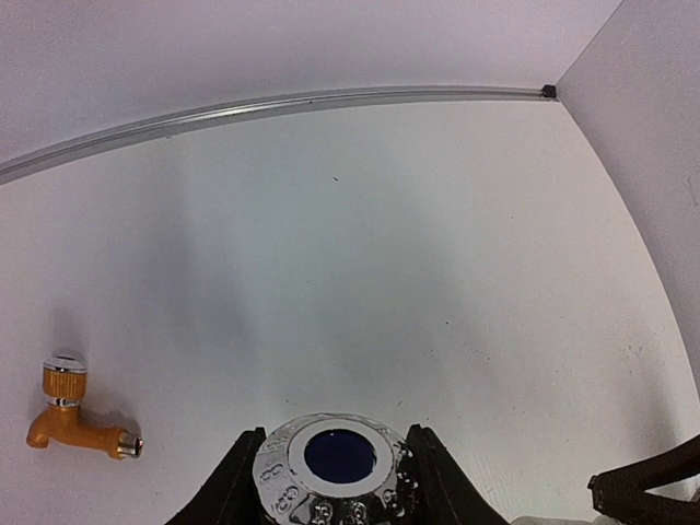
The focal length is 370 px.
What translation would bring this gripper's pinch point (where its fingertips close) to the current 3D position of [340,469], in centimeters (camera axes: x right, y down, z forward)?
(0.0, -0.6, -2.3)

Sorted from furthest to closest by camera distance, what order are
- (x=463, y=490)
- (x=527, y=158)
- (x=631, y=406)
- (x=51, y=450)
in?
1. (x=527, y=158)
2. (x=631, y=406)
3. (x=51, y=450)
4. (x=463, y=490)

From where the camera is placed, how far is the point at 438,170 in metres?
0.415

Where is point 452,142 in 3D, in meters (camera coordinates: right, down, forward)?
(0.140, -0.142, 0.439)

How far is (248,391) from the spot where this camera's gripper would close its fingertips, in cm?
21.2

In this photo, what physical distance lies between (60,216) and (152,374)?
0.632 ft

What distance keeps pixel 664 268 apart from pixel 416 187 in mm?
454

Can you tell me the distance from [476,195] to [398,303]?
17.2cm

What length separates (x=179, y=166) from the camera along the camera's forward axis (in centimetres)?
35.2

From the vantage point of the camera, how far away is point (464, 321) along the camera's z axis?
34.6cm

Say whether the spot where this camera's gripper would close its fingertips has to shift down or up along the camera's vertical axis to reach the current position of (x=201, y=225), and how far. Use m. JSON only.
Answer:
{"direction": "up", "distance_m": 0.080}

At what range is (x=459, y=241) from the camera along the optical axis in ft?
1.253

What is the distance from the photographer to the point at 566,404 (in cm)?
33.2

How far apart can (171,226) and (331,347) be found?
0.185 metres

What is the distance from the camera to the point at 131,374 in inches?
10.51

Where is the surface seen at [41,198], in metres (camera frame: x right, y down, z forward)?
(-0.320, -0.061, 0.306)

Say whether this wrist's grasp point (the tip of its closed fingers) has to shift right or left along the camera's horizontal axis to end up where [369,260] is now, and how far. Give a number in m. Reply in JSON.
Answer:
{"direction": "right", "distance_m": 0.026}

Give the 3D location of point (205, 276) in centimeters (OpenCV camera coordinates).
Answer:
(-12.0, 1.8, 31.4)

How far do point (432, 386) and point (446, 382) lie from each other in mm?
15

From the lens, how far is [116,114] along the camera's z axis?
14.13 inches

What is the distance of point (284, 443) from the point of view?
0.248 feet

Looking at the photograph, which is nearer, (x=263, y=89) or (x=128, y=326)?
(x=128, y=326)

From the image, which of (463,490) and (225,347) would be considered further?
(225,347)

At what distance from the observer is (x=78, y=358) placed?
260 millimetres

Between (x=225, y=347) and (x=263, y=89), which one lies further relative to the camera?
(x=263, y=89)

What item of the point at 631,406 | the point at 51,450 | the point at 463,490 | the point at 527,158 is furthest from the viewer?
the point at 527,158

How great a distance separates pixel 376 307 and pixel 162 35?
0.341 meters
